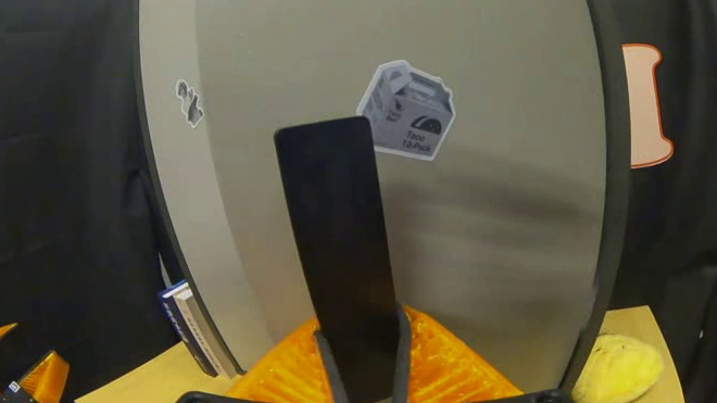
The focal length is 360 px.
What's the distance from my viewpoint to the surface at (337, 299)? The surface at (337, 299) has a depth from the camera of 12.1 cm.
From the surface at (437, 264), how far is the surface at (594, 305)? The Euclidean distance from the surface at (437, 264) to the surface at (594, 305) measures 8.7 cm.
The surface at (605, 188) is how far from the camera? In camera coordinates, the surface at (605, 188) has a depth of 12.0 cm.
